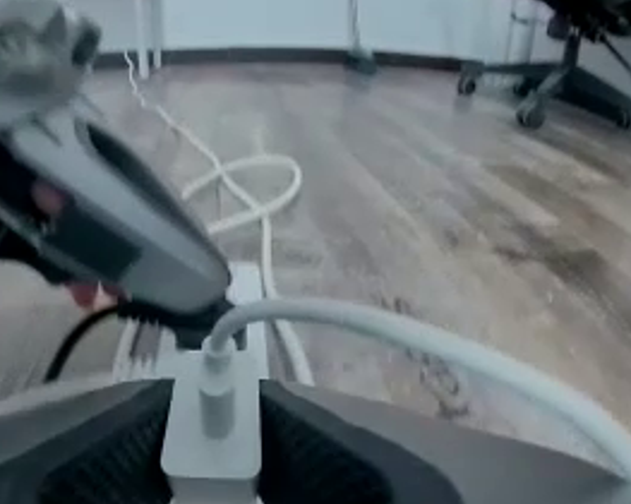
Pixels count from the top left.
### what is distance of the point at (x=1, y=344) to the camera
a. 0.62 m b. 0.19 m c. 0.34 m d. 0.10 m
b.

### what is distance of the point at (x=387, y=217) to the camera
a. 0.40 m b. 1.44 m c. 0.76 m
a.

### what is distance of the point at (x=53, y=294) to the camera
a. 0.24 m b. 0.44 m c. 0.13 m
a.

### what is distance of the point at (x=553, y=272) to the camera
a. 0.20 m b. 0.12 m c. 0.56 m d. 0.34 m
d.

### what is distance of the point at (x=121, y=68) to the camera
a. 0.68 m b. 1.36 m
b.

